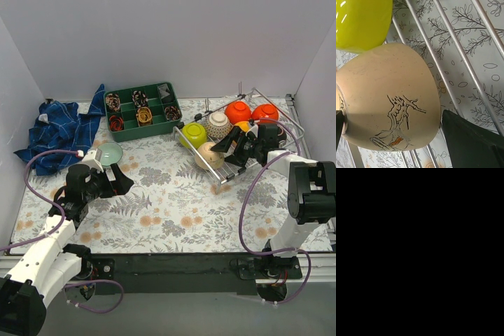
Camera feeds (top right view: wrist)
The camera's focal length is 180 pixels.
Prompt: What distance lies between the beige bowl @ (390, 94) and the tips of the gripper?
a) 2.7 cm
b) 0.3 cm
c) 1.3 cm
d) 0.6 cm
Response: a) 2.7 cm

